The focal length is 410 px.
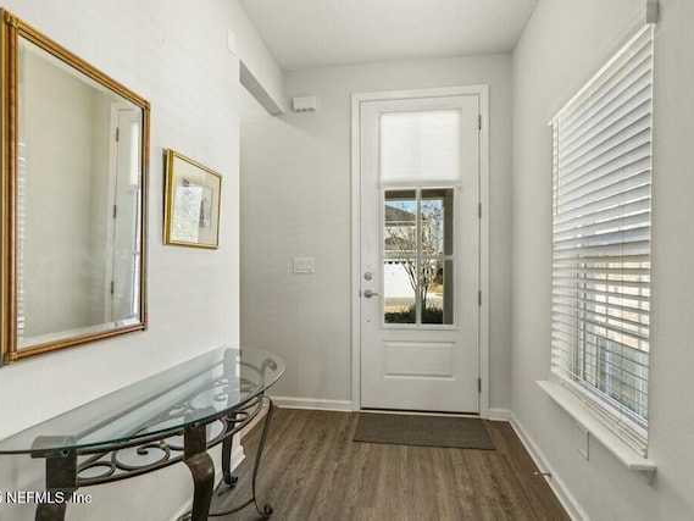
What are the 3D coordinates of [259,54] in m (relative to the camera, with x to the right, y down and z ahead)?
(-0.59, -1.39, 2.73)

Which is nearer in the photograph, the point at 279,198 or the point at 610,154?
the point at 610,154

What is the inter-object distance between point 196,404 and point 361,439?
1.66m

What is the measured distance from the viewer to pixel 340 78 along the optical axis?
10.4 feet

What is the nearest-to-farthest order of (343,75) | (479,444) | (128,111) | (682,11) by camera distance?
1. (682,11)
2. (128,111)
3. (479,444)
4. (343,75)

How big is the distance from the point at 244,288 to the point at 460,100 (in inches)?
87.7

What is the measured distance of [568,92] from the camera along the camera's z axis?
193 centimetres

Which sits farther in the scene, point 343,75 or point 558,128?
point 343,75

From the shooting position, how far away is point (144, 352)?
1.51 m

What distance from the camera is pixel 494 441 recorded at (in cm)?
262

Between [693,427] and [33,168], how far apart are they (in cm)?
184

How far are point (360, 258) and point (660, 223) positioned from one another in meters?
2.09

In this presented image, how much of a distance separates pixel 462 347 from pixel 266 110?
240 centimetres

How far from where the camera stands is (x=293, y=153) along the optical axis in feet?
10.6

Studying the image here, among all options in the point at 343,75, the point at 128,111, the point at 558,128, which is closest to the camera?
the point at 128,111

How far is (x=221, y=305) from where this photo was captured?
2128 mm

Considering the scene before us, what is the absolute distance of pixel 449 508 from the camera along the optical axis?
1910mm

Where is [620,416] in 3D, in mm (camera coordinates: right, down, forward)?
(990, 566, 1474)

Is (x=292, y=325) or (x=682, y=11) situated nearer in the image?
(x=682, y=11)

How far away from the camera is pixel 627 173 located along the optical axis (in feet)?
4.75

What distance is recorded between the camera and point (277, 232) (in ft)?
10.7

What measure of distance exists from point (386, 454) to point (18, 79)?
2387mm

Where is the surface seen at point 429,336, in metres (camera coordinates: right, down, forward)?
(0.63, 0.57, 3.08)
